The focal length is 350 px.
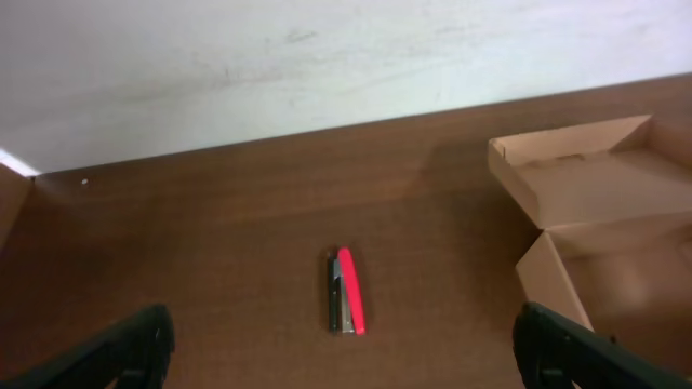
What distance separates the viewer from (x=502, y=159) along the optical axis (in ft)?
1.334

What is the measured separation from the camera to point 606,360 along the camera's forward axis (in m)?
0.063

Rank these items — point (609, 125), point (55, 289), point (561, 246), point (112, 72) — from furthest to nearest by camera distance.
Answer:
point (55, 289), point (112, 72), point (609, 125), point (561, 246)

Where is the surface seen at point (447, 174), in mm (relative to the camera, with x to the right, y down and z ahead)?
(145, -30, 505)

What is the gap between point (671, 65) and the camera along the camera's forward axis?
0.534m

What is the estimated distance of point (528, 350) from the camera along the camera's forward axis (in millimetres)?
88

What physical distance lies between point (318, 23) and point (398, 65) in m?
0.127

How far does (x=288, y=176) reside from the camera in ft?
1.774

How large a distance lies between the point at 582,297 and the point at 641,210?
11.7cm

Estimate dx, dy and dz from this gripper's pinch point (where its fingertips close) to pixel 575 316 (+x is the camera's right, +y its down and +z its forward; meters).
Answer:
(0.203, 0.073, 0.211)

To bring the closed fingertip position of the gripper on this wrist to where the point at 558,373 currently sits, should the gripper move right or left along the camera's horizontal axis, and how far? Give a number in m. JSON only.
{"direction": "right", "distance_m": 0.049}

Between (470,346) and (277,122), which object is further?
(277,122)

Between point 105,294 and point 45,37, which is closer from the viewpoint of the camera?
point 45,37

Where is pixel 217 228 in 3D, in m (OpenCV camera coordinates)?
(-0.186, 0.048, 0.508)

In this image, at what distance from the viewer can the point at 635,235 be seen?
0.375 meters

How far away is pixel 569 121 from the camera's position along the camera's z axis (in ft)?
1.732

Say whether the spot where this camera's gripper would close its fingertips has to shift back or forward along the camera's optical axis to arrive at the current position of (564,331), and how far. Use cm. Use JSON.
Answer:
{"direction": "back", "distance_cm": 2.1}

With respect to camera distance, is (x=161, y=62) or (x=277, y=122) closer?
(x=161, y=62)

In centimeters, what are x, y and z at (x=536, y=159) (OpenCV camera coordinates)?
(24.4, -4.6, 44.8)

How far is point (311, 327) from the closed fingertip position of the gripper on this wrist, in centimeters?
34.9

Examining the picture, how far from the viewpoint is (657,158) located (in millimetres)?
416

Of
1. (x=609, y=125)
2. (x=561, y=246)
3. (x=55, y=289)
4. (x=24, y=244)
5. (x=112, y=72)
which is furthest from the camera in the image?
(x=24, y=244)

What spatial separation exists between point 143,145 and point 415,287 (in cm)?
48.6

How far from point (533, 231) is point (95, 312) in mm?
584

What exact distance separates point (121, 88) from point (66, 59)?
0.210ft

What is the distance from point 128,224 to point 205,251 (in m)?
0.146

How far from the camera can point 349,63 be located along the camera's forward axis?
479 millimetres
